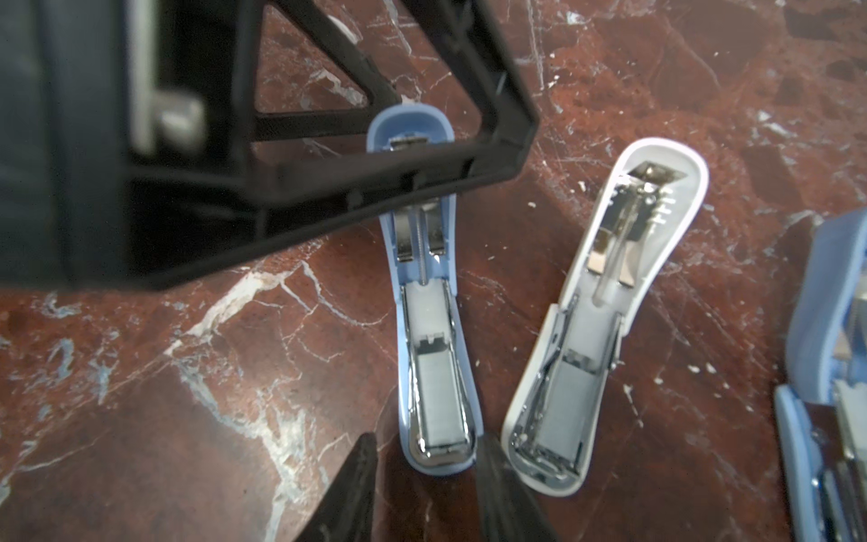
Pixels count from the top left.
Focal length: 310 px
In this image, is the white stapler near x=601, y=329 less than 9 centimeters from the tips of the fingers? yes
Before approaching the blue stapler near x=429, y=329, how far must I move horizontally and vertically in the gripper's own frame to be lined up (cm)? right by 0.4, up by 2.1
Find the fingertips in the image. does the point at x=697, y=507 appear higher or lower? lower
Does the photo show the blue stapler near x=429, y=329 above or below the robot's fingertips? above
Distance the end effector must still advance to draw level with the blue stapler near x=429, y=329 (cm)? 2.8
